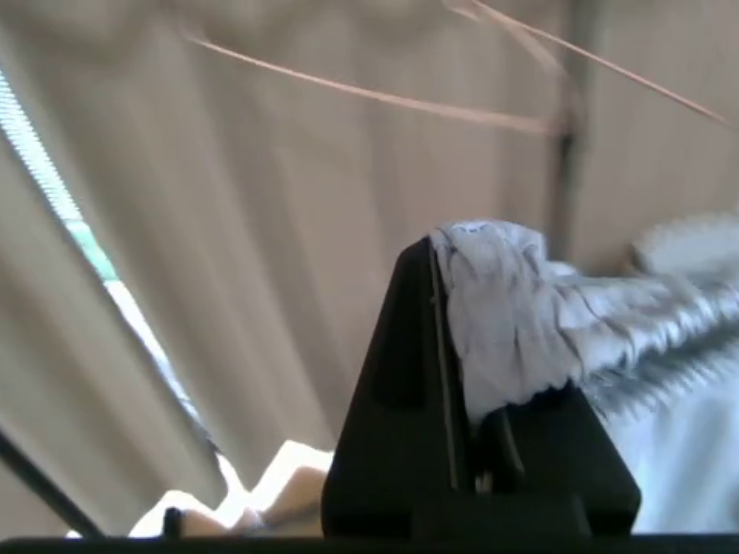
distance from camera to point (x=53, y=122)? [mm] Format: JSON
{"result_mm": 577}

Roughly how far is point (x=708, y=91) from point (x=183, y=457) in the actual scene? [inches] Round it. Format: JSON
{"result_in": 48}

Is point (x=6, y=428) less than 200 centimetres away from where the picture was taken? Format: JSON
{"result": true}

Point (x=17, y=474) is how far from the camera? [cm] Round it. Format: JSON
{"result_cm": 65}

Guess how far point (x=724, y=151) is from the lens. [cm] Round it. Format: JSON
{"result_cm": 101}

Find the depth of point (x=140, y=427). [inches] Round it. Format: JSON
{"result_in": 37}

